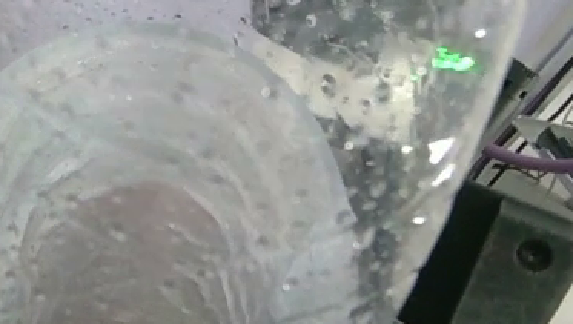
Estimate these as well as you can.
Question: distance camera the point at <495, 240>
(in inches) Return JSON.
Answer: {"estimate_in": 7.4}

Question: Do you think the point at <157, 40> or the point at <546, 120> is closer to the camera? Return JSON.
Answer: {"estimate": "point at <157, 40>"}

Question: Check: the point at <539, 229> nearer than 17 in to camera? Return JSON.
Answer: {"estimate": true}

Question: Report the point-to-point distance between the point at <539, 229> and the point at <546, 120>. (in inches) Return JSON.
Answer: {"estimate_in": 24.4}

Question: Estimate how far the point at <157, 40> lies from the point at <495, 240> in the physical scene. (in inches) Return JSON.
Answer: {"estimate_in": 5.7}

